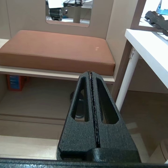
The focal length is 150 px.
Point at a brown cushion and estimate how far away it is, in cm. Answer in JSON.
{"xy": [56, 49], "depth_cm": 91.1}
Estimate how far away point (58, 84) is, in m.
1.317
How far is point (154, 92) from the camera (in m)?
1.517
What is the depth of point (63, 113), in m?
1.103
